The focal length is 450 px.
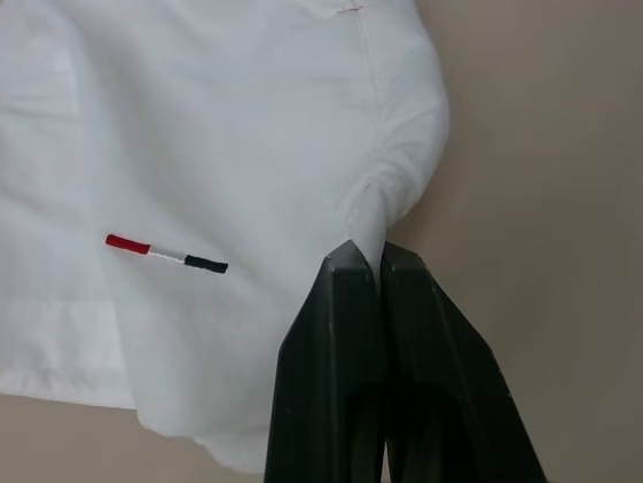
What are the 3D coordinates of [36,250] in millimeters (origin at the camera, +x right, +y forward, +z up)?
(-126, 198, -4)

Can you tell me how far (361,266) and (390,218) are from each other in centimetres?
1.5

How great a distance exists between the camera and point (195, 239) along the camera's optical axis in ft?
0.54

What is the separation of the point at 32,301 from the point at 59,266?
18 mm

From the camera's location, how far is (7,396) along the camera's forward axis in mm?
195

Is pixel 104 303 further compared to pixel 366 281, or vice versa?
pixel 104 303

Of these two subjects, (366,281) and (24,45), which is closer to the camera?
(366,281)

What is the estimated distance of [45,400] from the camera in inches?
7.31

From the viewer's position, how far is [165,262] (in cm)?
16.5

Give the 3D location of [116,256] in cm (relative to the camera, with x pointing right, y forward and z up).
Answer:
(-8.0, 17.6, -0.6)

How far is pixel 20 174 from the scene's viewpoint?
0.697 feet

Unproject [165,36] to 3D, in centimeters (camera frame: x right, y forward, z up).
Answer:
(-7.4, 21.2, 9.8)

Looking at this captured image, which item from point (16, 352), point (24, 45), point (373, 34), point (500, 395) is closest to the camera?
point (500, 395)

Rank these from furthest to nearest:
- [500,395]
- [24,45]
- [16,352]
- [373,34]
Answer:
[24,45], [16,352], [373,34], [500,395]

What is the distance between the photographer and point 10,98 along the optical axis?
0.23 meters

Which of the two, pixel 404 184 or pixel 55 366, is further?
pixel 55 366

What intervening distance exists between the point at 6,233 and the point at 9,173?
0.101 ft

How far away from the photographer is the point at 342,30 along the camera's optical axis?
0.16m

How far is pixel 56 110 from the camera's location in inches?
8.64

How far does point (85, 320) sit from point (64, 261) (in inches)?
1.21

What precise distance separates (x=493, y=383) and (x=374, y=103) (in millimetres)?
94

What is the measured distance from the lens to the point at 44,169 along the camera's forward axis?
0.690ft

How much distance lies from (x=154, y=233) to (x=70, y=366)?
63mm
